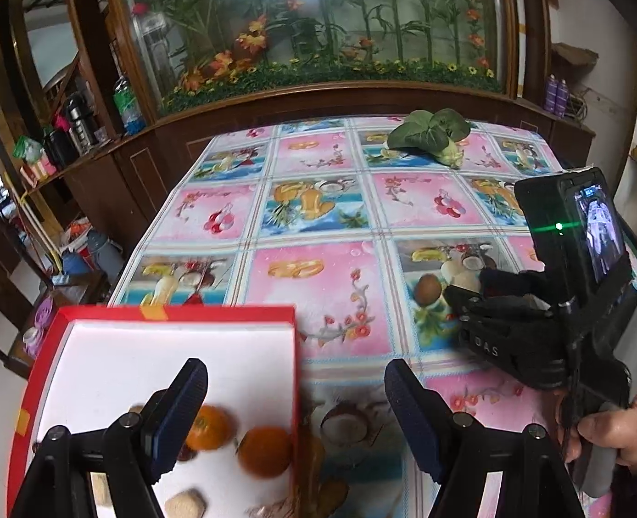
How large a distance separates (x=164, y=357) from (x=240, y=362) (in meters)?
0.07

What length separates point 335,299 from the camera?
24.2 cm

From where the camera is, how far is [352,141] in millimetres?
471

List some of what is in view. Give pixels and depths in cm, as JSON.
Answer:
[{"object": "brown fruit", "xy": [427, 289], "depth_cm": 21.9}, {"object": "red tray", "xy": [217, 313], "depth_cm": 20.8}]

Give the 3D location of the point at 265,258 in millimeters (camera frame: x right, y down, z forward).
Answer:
(-54, -1, 285)

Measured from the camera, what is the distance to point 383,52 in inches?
39.68

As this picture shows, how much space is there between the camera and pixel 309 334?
22.0 centimetres

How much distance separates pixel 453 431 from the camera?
0.215 ft

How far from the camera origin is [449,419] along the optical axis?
0.07 metres

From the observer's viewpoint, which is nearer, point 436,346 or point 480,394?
point 480,394

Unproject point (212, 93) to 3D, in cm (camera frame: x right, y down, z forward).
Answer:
(-46.1, -76.7, 107.0)

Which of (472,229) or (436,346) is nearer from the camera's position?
(436,346)

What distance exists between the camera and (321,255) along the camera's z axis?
0.920ft

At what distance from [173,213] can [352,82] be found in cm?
104.7

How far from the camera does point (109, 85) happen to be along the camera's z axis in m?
0.92

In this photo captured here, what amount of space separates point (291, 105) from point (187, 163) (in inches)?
23.11

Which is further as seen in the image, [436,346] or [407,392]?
[436,346]

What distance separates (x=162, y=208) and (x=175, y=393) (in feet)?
1.19
